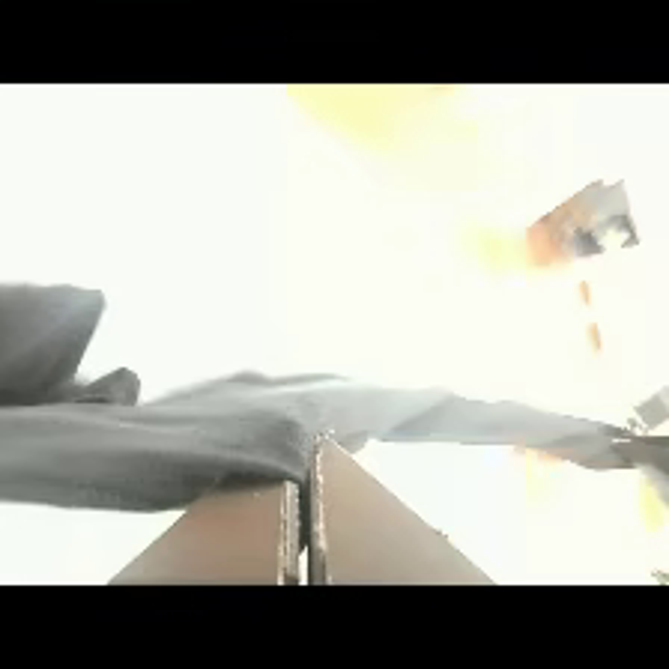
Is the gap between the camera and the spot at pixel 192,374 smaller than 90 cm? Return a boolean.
True
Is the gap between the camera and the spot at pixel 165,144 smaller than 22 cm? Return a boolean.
False
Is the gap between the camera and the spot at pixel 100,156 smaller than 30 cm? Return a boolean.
False
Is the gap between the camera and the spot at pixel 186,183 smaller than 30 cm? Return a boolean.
False
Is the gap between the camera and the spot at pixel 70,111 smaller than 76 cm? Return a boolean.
True
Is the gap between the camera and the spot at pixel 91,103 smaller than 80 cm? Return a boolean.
True
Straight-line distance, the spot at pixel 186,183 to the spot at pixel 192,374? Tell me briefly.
Just about 15.6 cm.
